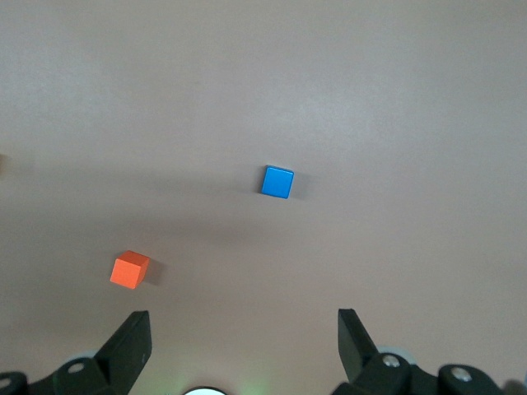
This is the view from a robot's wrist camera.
Query: Estimate the vertical offset, in the tool frame, from the end-effector axis to the blue block.
A) up by 4.7 cm
B) down by 4.7 cm
Result: A)
Query: How far ahead of your fingertips is the blue block, counting only the way the gripper faces?
A) 66.6 cm
B) 41.9 cm
C) 105.8 cm
Result: B)
Query: Would the gripper have to move left or right to meet the blue block?
A) right
B) left
Result: A)
